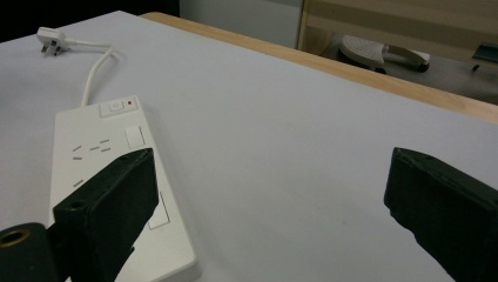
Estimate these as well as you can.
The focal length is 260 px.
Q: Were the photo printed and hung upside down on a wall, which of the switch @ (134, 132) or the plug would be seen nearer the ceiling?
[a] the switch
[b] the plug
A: a
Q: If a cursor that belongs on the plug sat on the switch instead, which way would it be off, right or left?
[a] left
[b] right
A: b
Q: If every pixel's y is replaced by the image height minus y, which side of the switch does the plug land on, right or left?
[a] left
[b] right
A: a
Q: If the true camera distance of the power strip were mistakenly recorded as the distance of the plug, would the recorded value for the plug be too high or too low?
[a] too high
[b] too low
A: b
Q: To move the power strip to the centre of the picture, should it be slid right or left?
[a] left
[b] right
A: b
